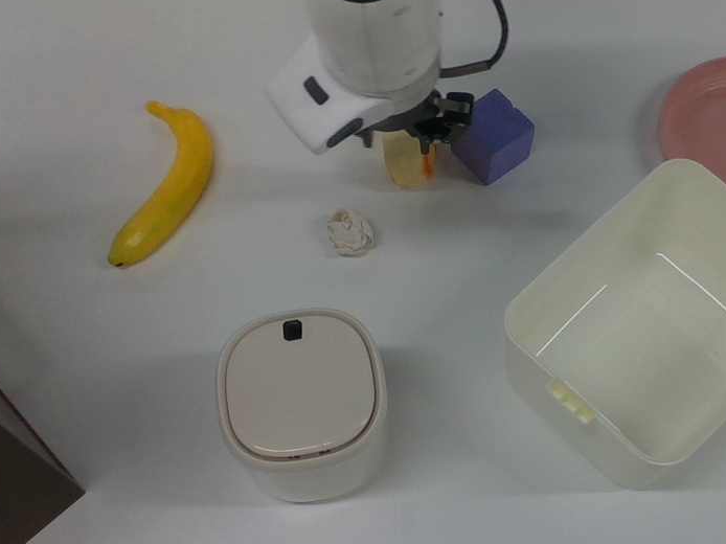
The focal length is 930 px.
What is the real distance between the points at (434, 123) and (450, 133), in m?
0.025
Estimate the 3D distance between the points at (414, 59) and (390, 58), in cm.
3.0
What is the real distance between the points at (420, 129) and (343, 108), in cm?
14.9
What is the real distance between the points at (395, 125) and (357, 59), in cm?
14.0
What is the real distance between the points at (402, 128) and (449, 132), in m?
0.075
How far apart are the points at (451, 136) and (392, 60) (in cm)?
22.4
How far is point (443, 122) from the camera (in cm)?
82.5
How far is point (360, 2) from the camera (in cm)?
53.4
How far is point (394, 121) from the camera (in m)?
0.724
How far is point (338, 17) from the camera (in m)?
0.549
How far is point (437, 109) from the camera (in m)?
0.768
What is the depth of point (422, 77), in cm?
64.9
